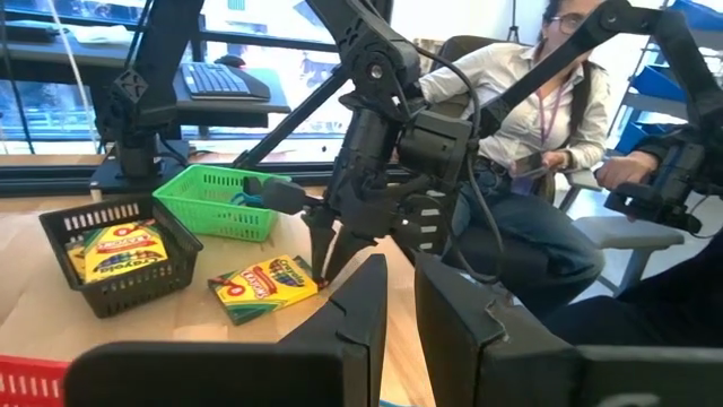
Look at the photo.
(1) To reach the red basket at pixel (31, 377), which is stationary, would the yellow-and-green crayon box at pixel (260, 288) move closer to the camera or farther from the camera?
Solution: Closer
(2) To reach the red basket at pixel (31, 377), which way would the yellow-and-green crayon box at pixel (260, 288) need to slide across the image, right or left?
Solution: Left
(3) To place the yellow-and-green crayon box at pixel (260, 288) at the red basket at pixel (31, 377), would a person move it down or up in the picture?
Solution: Down
